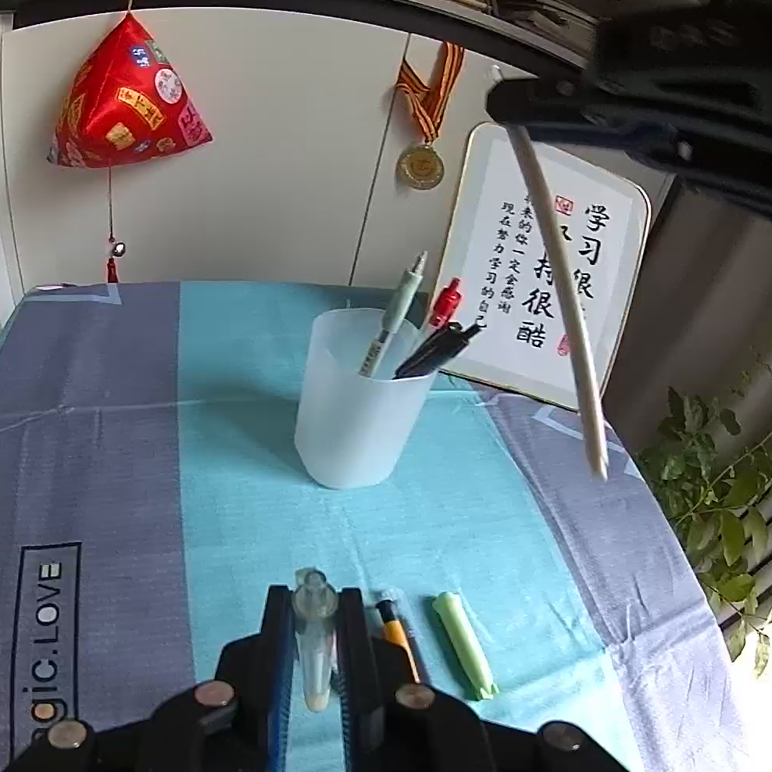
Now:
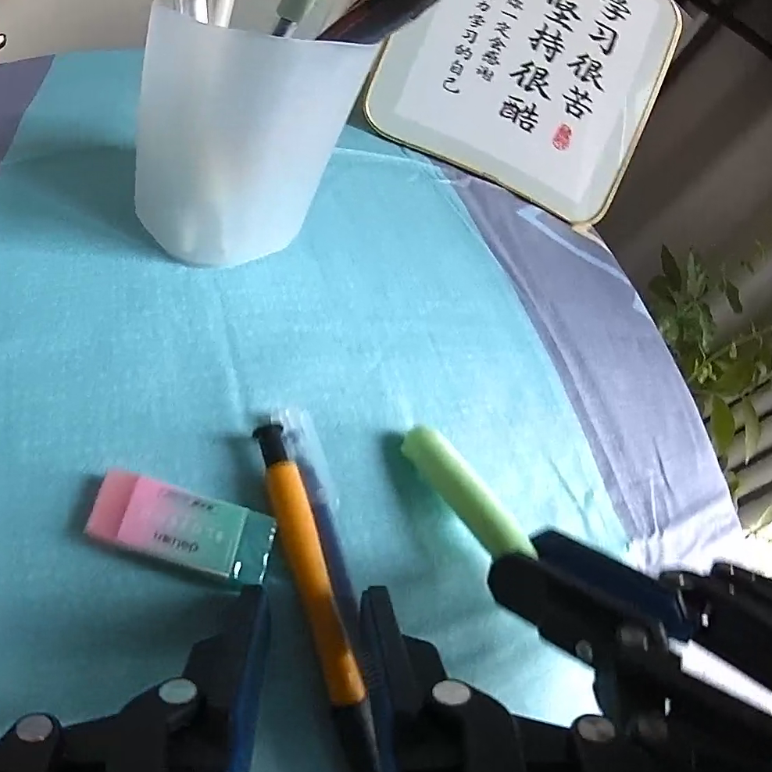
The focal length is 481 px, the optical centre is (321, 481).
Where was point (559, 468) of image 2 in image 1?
[554, 606]
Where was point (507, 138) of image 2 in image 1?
[523, 356]
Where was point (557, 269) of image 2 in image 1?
[562, 459]
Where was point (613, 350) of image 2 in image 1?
[603, 514]
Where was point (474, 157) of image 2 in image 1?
[501, 376]
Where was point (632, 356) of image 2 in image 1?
[619, 515]
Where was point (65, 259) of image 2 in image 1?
[248, 491]
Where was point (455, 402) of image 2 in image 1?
[486, 574]
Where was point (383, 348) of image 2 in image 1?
[442, 545]
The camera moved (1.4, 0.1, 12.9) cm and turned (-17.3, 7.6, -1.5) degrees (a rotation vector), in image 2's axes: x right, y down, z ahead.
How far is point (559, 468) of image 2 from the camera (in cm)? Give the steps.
In image 1: (554, 606)
Lens distortion: too large to triangulate
Depth by eye ≈ 18.1 cm
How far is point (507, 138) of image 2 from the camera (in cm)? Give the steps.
In image 1: (523, 356)
Lens distortion: too large to triangulate
Depth by eye ≈ 24.1 cm
